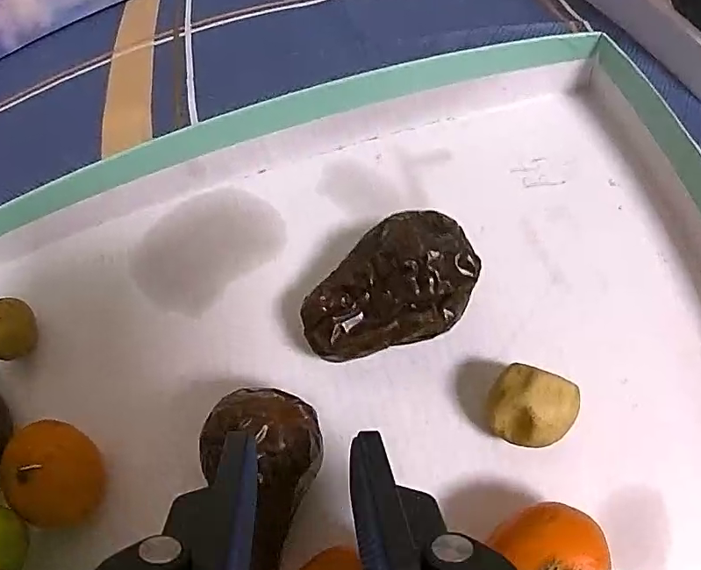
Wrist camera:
From the viewpoint of this photo, the spot at (605, 517) is 0.137 meters away.
Measured in 3D, the distance from the spot at (232, 276) to the spot at (403, 438) is 0.082 meters.
Subtracting the depth of the spot at (439, 341) from that of the spot at (307, 122) gives 0.027 meters.
The real-world distance between the spot at (605, 517) and the spot at (640, 197) is approximately 0.116 meters.
Between the spot at (307, 122) and the spot at (645, 103), the distance is 0.130 meters.
The depth of the spot at (640, 197) is 0.182 meters.
